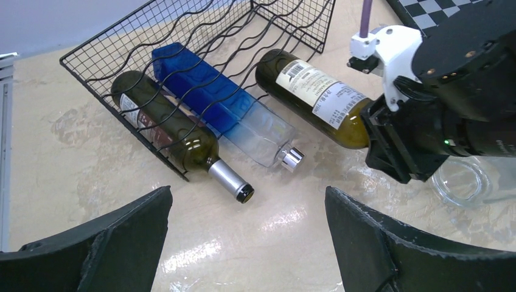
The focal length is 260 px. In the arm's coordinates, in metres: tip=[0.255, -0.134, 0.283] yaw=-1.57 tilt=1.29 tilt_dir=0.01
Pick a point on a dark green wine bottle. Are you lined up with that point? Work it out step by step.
Dark green wine bottle: at (192, 153)
Going straight down, the gripper lands at: (258, 241)
Gap right in the image ≈ -0.095 m
Gap up in the image ≈ 0.112 m
Image right, in the arm's axes = (cos(yaw), sin(yaw)) = (cos(-1.57), sin(-1.57)) = (0.001, -1.000)
Image up, in the arm's axes = (-sin(yaw), cos(yaw)) = (1.000, 0.001)
Move = gap right × image right + gap up × image up = -0.095 × (0.001, -1.000) + 0.112 × (1.000, 0.001) = (0.112, 0.095) m
Goal = tip + move = (0.255, -0.134) + (0.112, 0.095) = (0.367, -0.039) m
Length of the move = √(0.112² + 0.095²) = 0.147 m
Lined up (within 0.02 m)? 0.147 ≥ 0.02, so no
